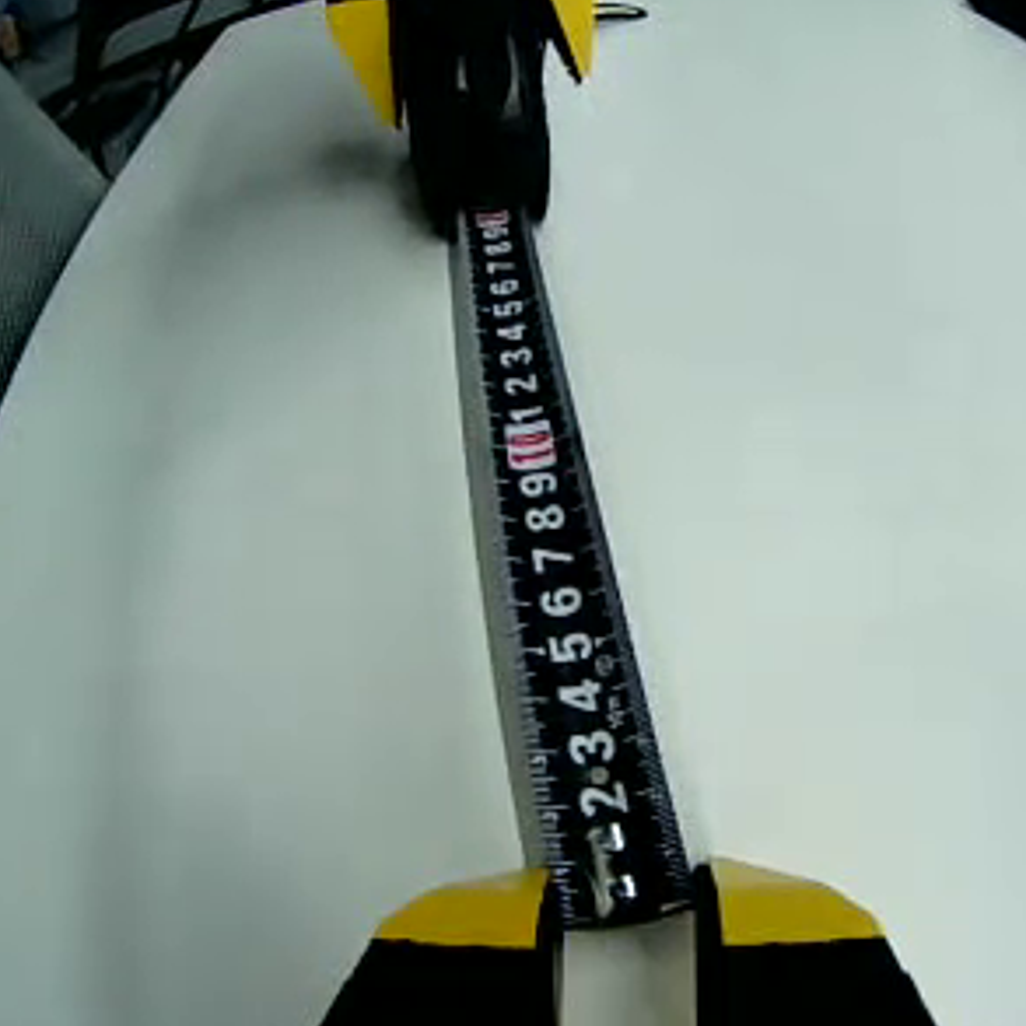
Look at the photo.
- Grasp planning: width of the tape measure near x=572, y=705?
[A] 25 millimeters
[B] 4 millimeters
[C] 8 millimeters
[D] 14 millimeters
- A
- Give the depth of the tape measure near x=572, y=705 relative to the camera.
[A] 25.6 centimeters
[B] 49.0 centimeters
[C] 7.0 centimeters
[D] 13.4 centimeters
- D
